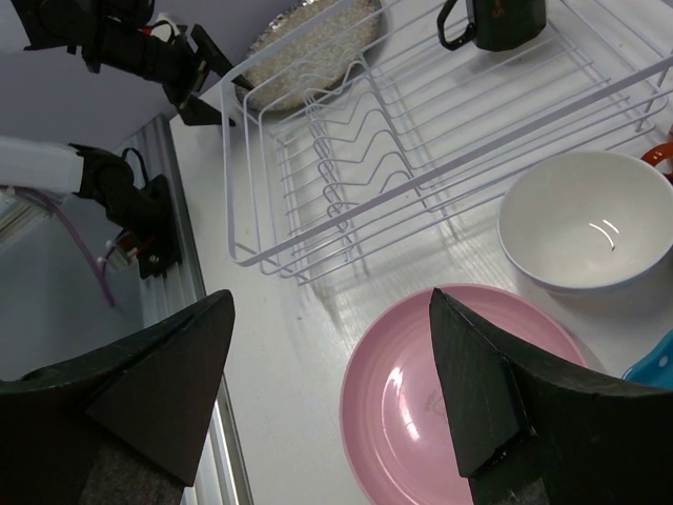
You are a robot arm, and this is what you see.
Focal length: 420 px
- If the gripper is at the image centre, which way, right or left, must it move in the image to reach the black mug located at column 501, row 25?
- Right.
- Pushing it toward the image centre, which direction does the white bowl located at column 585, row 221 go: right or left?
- Left.
